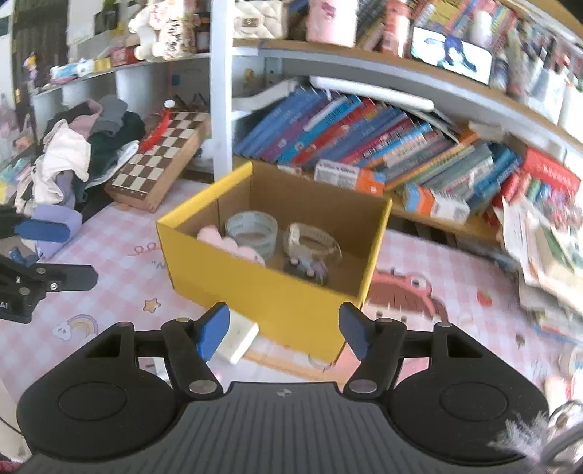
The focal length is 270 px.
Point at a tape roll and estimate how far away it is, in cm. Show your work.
Location: (251, 229)
Opposite edges: (231, 215), (276, 244)
Apparent size = sqrt((276 - 231)^2 + (244 - 215)^2) = 54 px
Physical size: about 8.8 cm
Distance = focal length * physical size / apparent size = 270 * 8.8 / 54 = 44.0 cm
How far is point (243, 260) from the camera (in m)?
0.25
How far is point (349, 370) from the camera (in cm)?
28.4
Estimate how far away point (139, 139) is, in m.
0.62
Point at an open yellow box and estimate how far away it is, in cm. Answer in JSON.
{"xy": [262, 291], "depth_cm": 26.3}
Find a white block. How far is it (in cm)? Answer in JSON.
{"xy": [237, 339], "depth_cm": 27.6}
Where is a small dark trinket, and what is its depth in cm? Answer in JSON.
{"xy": [306, 268], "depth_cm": 35.8}
